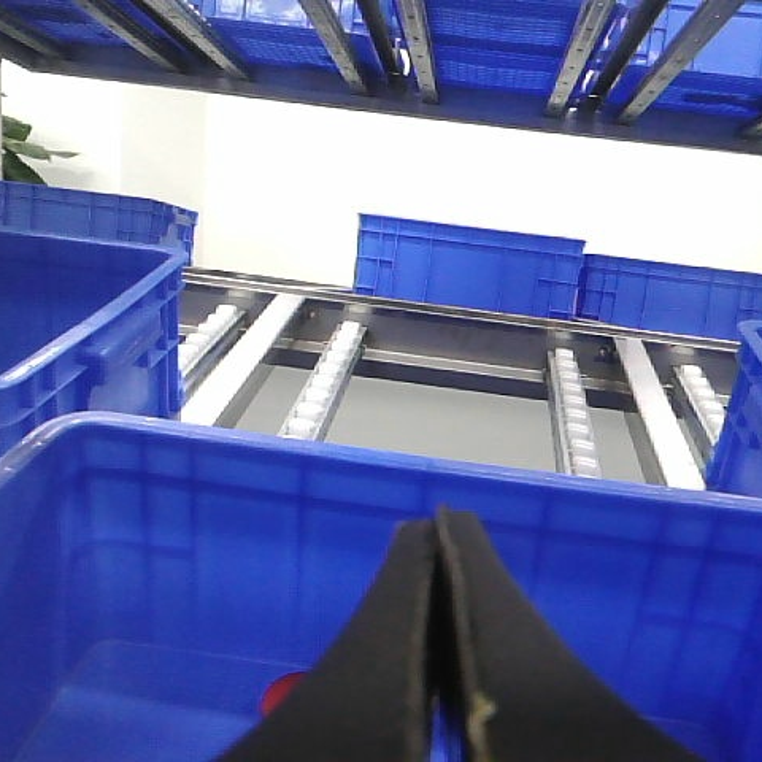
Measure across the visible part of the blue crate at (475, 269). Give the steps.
Real size ≈ 36.5 cm
Opposite edges: (358, 253), (577, 280)
Size in the image = √((577 - 358)² + (280 - 253)²) = 221 px
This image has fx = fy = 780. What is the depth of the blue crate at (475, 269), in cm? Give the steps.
Distance from the camera = focal length × real size / size in the image = 780 × 36.5 / 221 = 128.8 cm
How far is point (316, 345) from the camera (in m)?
1.023
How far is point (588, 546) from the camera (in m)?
0.427
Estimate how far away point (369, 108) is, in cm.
165.1
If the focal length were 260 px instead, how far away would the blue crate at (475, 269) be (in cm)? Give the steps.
Distance from the camera = focal length × real size / size in the image = 260 × 36.5 / 221 = 42.9 cm
